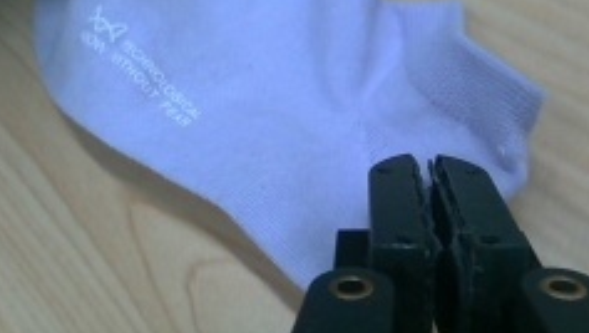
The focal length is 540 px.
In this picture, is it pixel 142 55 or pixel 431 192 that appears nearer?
pixel 431 192

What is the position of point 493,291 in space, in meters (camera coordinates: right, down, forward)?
(0.027, 0.017, 0.071)

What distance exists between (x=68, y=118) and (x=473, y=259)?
13.5 centimetres

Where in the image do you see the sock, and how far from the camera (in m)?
(262, 78), 0.144 m

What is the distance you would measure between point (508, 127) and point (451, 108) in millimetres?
14

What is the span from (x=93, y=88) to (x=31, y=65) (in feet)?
0.15

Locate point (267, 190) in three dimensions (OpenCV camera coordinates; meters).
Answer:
(-0.005, 0.005, 0.115)

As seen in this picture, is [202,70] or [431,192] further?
[202,70]

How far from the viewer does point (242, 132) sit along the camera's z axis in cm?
13.0

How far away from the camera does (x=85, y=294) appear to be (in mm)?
136

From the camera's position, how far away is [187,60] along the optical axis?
0.506ft

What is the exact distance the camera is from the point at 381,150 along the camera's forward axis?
116 mm

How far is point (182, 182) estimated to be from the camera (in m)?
0.13

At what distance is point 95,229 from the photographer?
145 mm

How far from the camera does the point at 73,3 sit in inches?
6.51

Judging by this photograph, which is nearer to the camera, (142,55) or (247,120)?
(247,120)

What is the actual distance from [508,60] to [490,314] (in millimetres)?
89

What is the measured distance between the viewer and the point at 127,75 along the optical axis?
5.93 inches
